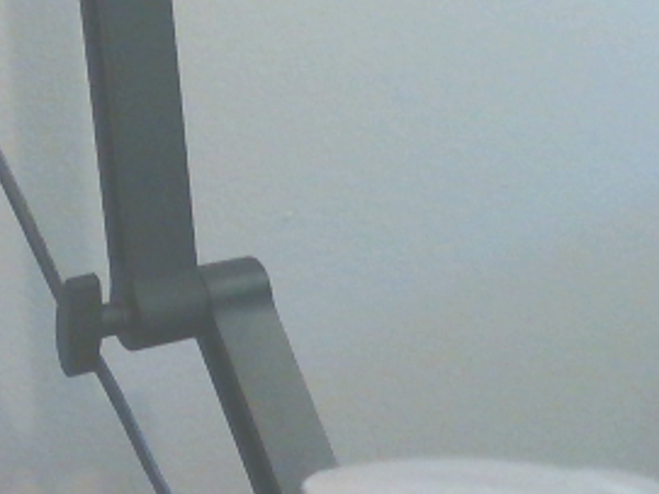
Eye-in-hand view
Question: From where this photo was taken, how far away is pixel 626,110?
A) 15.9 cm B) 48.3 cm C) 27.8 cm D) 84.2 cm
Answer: D

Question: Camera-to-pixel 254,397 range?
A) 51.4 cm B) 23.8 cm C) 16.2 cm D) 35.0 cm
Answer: A

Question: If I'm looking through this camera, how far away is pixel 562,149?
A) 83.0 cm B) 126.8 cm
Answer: A

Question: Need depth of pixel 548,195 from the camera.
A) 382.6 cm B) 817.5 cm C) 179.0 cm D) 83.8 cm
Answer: D

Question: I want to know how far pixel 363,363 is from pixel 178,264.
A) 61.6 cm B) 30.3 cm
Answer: B

